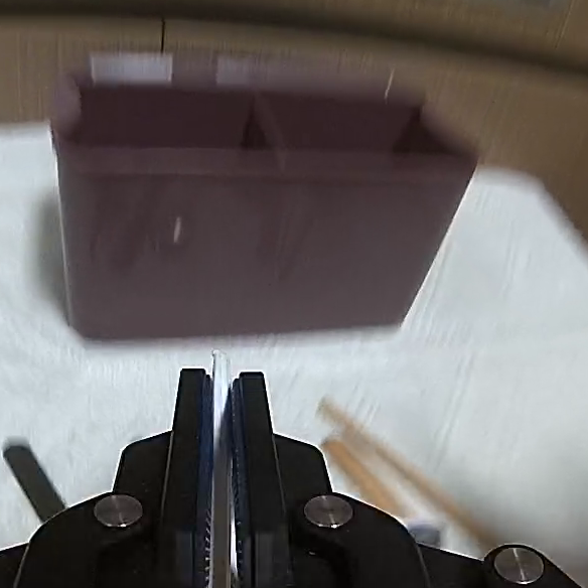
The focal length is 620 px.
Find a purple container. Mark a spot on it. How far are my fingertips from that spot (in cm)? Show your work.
Where the fingertips would meet: at (215, 383), depth ≈ 13.1 cm
Purple container: at (251, 207), depth ≈ 24.9 cm
Forward = object depth - fingertip depth = 24.9 - 13.1 = 11.8 cm
Right of the fingertips ≈ 1.4 cm
Down from the fingertips ≈ -4.1 cm
Total distance = √(forward² + right² + down²) = √(11.8² + 1.4² + (-4.1)²) = 12.6 cm
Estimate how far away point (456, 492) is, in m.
0.24
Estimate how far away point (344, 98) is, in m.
0.31
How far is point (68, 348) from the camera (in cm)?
28.1
